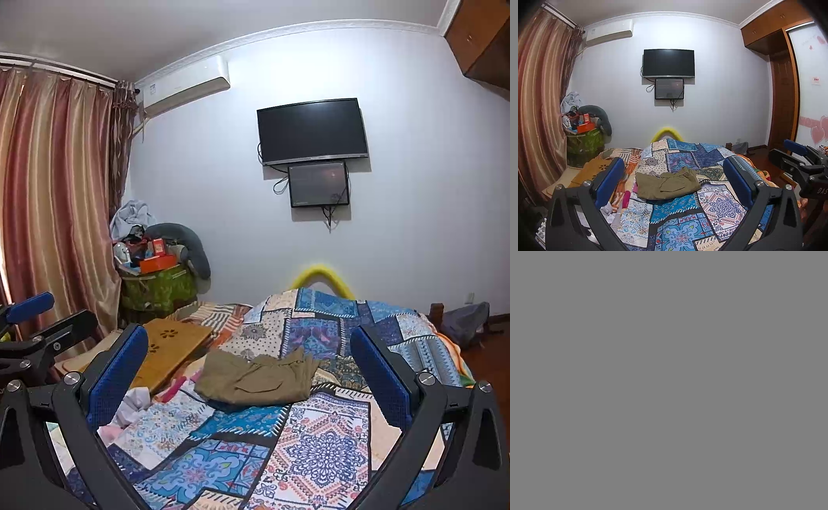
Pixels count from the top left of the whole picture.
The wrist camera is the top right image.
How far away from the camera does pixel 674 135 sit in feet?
5.590

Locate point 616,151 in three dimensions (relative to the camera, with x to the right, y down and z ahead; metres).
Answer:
(-0.559, 0.261, 1.048)

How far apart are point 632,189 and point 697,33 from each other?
208.5cm

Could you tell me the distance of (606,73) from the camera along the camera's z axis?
1.440m

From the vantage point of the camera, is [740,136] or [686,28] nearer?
[686,28]

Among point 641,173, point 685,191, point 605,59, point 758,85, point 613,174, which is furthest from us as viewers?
point 758,85

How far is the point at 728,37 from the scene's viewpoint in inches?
58.63

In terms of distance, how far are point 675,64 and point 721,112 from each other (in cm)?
99.1

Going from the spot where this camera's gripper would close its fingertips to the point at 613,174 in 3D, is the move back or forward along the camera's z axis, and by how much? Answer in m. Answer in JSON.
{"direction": "back", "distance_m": 0.037}

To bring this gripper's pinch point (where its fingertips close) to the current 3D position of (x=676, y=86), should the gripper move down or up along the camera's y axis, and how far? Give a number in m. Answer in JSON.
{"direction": "up", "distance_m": 0.541}

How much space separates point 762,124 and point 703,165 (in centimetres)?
198.3

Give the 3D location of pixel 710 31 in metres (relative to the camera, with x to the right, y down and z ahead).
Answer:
(0.599, -1.547, 1.444)

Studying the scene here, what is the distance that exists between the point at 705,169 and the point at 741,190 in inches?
24.17

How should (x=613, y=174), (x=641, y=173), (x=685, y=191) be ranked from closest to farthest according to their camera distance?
(x=613, y=174), (x=685, y=191), (x=641, y=173)

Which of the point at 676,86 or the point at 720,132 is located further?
the point at 720,132

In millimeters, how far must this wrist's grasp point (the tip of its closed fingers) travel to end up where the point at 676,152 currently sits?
757

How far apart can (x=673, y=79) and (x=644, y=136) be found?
0.901 m

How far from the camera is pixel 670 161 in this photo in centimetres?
80.9

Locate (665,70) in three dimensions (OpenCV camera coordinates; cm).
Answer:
(-10.7, -71.5, 146.8)

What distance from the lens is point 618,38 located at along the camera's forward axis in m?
1.346

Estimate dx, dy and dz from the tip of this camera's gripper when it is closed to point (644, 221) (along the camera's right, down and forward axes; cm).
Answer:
(-11.3, 34.4, 20.4)

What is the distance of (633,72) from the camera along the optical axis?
1.490 m

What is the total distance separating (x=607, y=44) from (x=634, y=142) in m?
1.634

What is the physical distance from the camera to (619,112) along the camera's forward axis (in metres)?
1.575

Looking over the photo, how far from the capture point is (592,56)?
1348 mm

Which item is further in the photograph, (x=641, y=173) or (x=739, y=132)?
(x=739, y=132)

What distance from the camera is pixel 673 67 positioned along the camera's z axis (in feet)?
4.816
